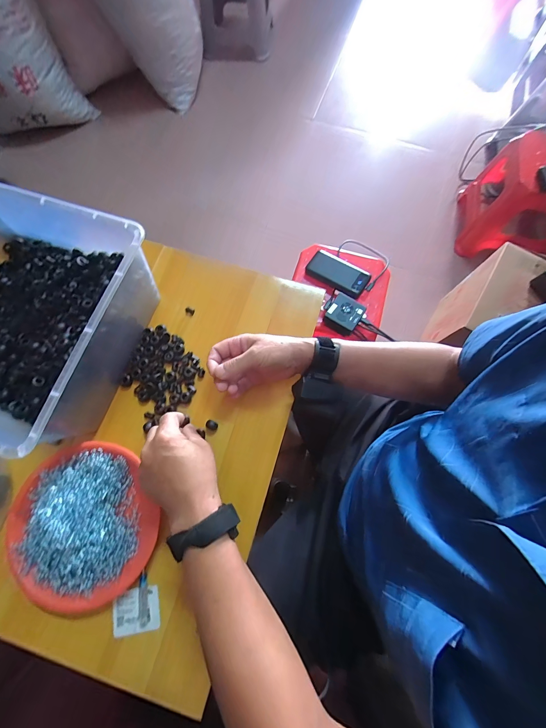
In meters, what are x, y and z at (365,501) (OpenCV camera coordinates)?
(0.122, 0.183, 0.397)

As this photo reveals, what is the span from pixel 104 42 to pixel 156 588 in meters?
1.576

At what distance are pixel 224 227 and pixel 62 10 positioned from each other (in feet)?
3.029

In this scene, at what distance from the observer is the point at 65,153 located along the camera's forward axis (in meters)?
1.177

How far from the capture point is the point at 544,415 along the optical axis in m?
0.216

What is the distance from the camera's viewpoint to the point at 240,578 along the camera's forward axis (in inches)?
11.43

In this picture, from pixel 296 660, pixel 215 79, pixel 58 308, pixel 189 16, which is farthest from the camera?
pixel 215 79

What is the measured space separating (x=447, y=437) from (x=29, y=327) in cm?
58.3

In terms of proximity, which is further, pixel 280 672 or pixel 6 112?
pixel 6 112

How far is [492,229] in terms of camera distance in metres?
0.937

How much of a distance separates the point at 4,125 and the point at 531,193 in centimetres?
171.9

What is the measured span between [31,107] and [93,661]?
60.98 inches

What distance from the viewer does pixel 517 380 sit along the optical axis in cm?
26.3

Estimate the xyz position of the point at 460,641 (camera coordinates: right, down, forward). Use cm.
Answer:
(12.4, 18.4, 19.9)

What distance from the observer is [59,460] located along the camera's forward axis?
0.408m

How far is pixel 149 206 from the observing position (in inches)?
56.74

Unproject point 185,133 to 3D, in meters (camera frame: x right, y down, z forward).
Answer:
(-0.374, -0.979, 1.275)

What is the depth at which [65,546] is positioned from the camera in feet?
1.191

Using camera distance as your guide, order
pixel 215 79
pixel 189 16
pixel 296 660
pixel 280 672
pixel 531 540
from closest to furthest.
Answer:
pixel 531 540
pixel 280 672
pixel 296 660
pixel 189 16
pixel 215 79

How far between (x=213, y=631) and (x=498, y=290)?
82.2cm

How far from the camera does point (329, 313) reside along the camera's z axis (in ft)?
2.267

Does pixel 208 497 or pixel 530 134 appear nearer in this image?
pixel 208 497

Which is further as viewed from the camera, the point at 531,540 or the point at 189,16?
the point at 189,16
